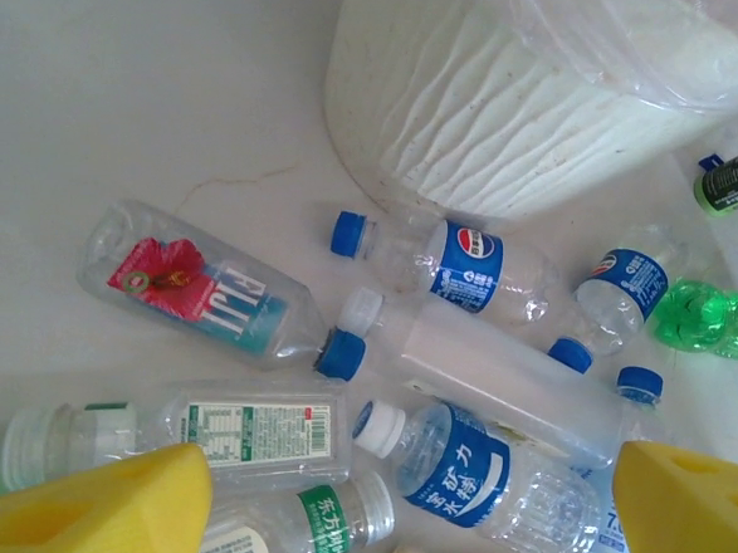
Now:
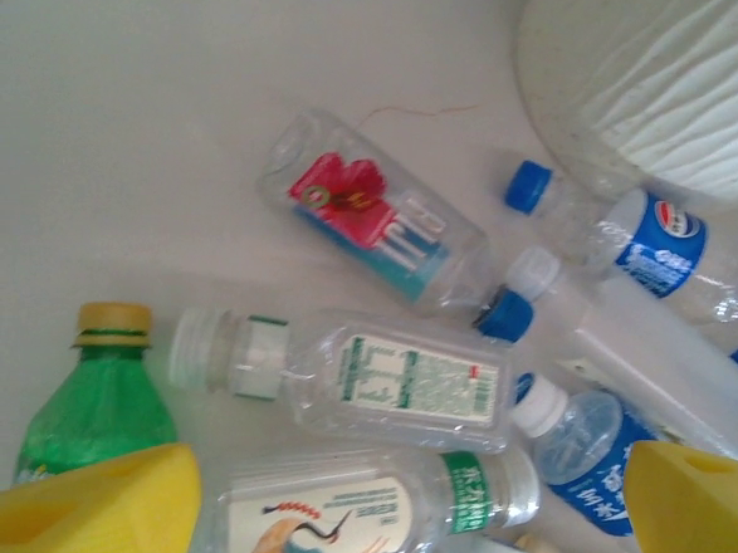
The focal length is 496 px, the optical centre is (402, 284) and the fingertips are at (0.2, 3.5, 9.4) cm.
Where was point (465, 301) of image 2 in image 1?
[300, 348]
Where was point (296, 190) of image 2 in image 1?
[116, 278]
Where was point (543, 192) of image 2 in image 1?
[360, 238]
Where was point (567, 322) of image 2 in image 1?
[395, 349]
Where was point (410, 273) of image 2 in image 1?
[239, 335]
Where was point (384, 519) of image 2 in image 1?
out of view
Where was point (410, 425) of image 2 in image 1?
[256, 474]
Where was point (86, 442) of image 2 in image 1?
out of view
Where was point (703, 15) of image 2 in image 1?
[435, 86]
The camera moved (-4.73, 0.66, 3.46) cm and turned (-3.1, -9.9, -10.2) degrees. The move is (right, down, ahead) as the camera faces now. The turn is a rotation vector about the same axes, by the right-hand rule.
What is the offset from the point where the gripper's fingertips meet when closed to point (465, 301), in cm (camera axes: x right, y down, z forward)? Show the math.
In image 1: (300, 348)
Lens distortion: small
Without the rotation = (300, 348) rotated by (3.1, 9.9, 10.2) degrees = (380, 309)
Shift in x = 380 - 465 = -85 px
Pixels from centre = 380 - 402 = -22 px
Depth = (focal length × move right - pixels from centre × move ahead) / shift = (496 × (-4.73) - (-22) × 3.46) / (-85) = (-2346.08 - (-76.12)) / (-85) = -2269.96 / (-85) = 26.7 cm
Right of the camera = (x - centre x) × depth / focal length = (465 - 402) × 26.7 / 496 = 3.4 cm
Down from the camera = (y - centre y) × depth / focal length = (301 - 284) × 26.7 / 496 = 0.9 cm
Offset = (right, down, depth) - fingertips = (3.4, 0.9, 26.7) - (0.2, 3.5, 9.4) = (3.2, -2.6, 17.3) cm
Is that point where the fingertips would close? no
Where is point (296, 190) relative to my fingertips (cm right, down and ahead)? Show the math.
In image 1: (116, 278)
Lens distortion: small
Without the rotation = (116, 278) rotated by (3.1, 9.9, 10.2) degrees = (227, 213)
Shift in x = 227 - 296 = -69 px
Pixels from centre = 227 - 402 = -175 px
Depth = (focal length × move right - pixels from centre × move ahead) / shift = (496 × (-4.73) - (-175) × 3.46) / (-69) = (-2346.08 - (-605.5)) / (-69) = -1740.58 / (-69) = 25.2 cm
Right of the camera = (x - centre x) × depth / focal length = (296 - 402) × 25.2 / 496 = -5.4 cm
Down from the camera = (y - centre y) × depth / focal length = (190 - 284) × 25.2 / 496 = -4.8 cm
Offset = (right, down, depth) - fingertips = (-5.4, -4.8, 25.2) - (0.2, 3.5, 9.4) = (-5.6, -8.3, 15.8) cm
Is that point where the fingertips would close? no
